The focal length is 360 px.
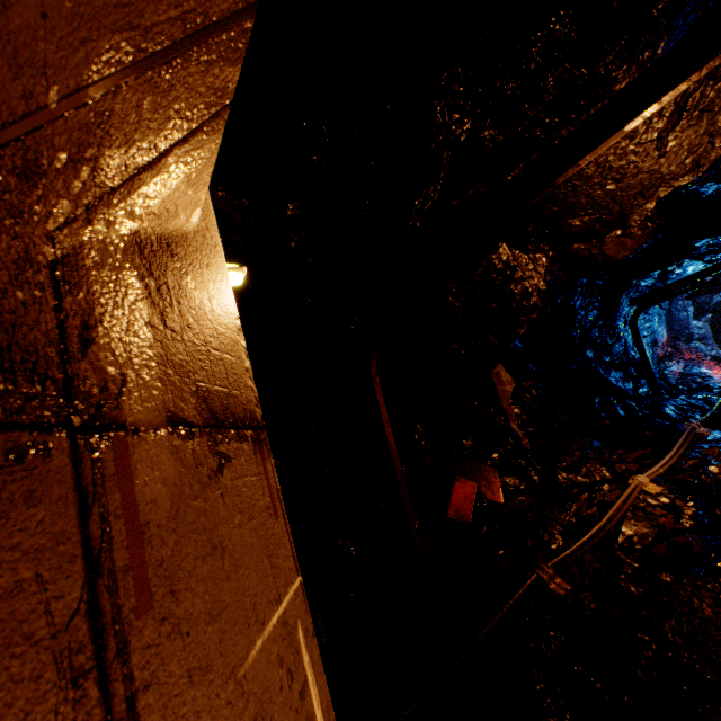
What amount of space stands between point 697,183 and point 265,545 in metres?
8.26

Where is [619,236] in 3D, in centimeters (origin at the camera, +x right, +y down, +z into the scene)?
(475, -228, 662)

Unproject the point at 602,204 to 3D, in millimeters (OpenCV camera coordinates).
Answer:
(3687, -2380, 5500)

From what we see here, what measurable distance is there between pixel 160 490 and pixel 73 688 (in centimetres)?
28

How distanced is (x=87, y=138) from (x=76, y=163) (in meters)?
0.04

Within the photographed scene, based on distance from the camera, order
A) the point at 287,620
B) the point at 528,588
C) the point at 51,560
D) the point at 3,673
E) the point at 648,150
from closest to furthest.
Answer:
the point at 3,673 → the point at 51,560 → the point at 287,620 → the point at 528,588 → the point at 648,150

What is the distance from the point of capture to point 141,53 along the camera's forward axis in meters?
0.51

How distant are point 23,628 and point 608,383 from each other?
1163 centimetres

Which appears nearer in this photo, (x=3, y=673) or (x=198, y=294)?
(x=3, y=673)

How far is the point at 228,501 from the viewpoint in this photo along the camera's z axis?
88cm

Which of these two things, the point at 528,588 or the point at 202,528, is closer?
the point at 202,528

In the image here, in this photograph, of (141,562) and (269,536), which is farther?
(269,536)

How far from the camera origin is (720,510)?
4406 mm

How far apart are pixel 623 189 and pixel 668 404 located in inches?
266

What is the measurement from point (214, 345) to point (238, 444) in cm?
31

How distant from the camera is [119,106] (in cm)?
54

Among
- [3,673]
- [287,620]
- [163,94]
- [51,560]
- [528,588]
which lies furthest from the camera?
[528,588]

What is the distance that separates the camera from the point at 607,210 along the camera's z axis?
18.3 feet

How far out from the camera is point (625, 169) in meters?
4.96

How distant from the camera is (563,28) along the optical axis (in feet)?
8.56

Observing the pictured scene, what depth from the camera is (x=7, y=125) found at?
40 centimetres

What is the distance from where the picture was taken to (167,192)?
87cm

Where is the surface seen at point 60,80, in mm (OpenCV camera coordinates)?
(-350, -326, 420)
